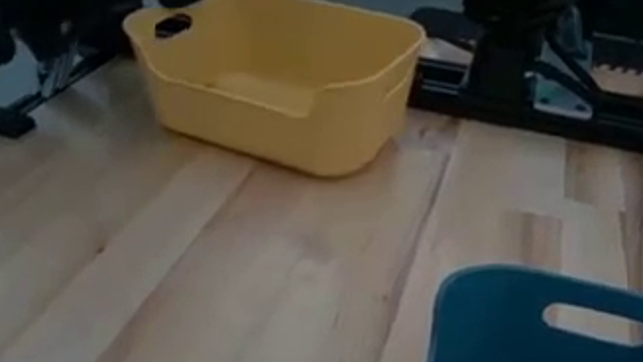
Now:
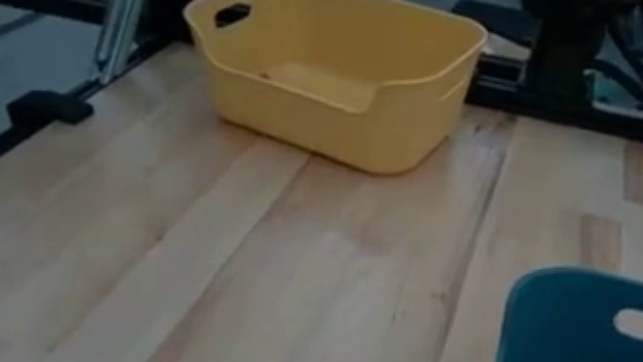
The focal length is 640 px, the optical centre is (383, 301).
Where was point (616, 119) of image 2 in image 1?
[557, 119]
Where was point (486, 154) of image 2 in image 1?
[431, 157]
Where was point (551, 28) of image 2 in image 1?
[493, 32]
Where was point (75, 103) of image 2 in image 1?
[16, 116]
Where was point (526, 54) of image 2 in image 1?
[469, 58]
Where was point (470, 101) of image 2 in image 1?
[414, 105]
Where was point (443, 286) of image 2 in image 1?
[385, 288]
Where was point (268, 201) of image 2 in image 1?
[212, 209]
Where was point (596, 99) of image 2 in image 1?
[538, 100]
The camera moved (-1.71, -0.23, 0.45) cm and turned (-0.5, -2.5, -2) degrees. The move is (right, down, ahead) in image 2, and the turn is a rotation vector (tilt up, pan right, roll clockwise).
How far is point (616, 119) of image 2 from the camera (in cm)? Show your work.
Same point in image 1: (557, 119)
Lens distortion: small
Without the rotation = (557, 119) rotated by (0.5, 2.5, 2) degrees = (594, 117)
Disparity in x = 594 - 616 = -22 px
Pixels from centre = 594 - 383 = 211 px
Depth = (focal length * move right - pixels from centre * move ahead) / disparity = (640 * (-1.71) - 211 * 0.45) / (-22) = (-1094.4 - 94.95) / (-22) = -1189.35 / (-22) = 54.1 cm
